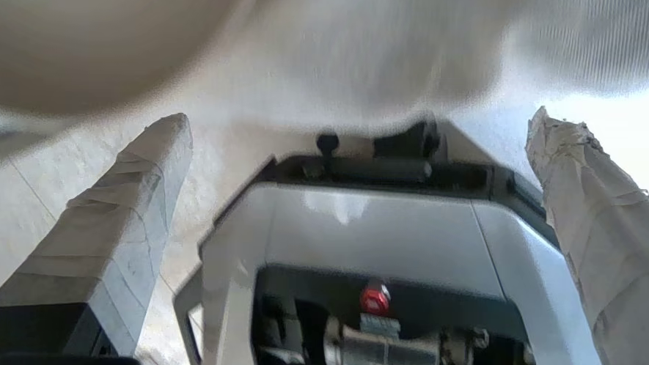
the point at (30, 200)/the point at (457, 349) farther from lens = The point at (30, 200).
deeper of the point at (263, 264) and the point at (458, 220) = The point at (263, 264).
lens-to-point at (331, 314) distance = 0.527 meters.
